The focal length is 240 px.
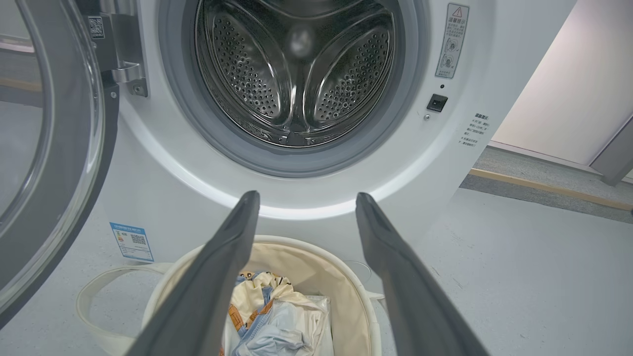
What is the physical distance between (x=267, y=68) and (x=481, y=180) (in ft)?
3.68

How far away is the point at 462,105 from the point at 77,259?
819 millimetres

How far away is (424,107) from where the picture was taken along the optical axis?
34.1 cm

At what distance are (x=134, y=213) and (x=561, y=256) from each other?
1397mm

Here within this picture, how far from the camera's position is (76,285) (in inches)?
19.42

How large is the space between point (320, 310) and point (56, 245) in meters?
0.37

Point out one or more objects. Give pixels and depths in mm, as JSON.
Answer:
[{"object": "basket", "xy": [356, 287], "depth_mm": 389}, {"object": "drum", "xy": [296, 74], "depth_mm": 661}]

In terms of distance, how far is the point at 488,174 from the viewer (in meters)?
1.15

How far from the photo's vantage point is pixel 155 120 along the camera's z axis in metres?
0.35

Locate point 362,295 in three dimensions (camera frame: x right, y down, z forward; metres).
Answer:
(0.074, 0.187, 0.372)

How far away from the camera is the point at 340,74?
65.7 centimetres

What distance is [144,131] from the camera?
1.178ft

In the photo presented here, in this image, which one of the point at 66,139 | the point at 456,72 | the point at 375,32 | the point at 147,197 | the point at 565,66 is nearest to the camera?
the point at 66,139

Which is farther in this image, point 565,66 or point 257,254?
point 565,66

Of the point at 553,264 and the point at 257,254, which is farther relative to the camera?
the point at 553,264

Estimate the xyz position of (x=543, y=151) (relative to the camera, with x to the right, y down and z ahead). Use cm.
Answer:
(134.0, -12.8, 138.1)

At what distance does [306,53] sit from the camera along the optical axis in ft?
2.04

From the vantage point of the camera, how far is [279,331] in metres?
0.34
